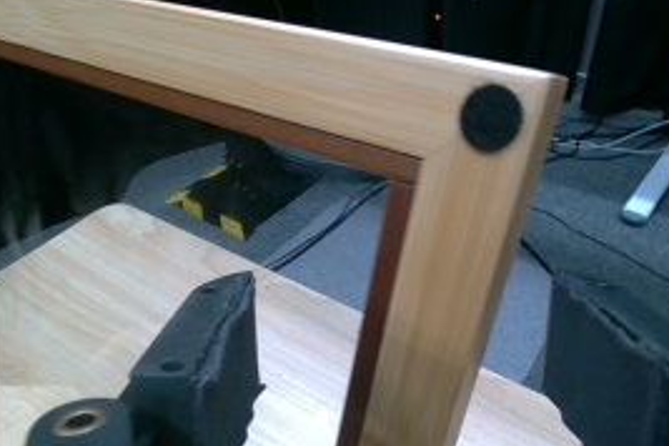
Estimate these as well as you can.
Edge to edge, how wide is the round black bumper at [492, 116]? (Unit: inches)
0.4in, roughly.
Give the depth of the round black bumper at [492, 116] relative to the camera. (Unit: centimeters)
9.3cm.
